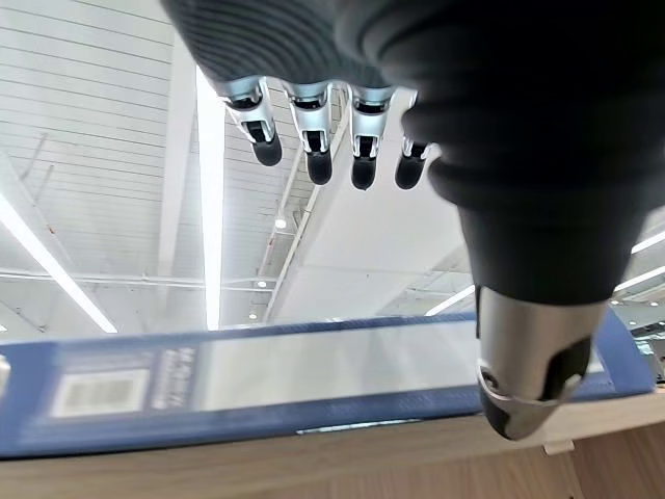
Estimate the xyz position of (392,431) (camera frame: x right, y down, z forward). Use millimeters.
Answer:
(25, 77, 153)

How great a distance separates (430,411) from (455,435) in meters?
0.040

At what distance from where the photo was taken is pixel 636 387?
14.4 centimetres

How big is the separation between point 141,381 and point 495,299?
12.0cm

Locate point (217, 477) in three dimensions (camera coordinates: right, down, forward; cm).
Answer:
(-4.6, 8.0, 12.5)

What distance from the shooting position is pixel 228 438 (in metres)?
0.120

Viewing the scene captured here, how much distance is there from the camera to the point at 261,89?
11.6 centimetres

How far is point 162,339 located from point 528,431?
4.94 inches

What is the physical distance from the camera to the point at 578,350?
71mm

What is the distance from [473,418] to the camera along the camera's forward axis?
164 millimetres

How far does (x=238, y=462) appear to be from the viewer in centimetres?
12.9

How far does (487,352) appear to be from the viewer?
0.084 metres

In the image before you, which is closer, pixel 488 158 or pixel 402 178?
pixel 488 158

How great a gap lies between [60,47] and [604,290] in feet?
8.200

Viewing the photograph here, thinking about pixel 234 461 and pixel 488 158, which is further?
pixel 234 461

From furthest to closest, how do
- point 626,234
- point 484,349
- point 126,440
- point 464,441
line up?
point 464,441 → point 126,440 → point 484,349 → point 626,234

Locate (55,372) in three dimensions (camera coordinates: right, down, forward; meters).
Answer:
(-0.099, 0.037, 0.114)

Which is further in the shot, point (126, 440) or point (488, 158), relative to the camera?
point (126, 440)

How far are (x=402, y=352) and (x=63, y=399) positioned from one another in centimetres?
12.5

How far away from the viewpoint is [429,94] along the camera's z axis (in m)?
0.062

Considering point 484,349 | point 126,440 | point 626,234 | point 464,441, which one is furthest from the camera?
point 464,441

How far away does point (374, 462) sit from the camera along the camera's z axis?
146 mm

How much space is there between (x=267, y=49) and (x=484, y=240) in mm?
66
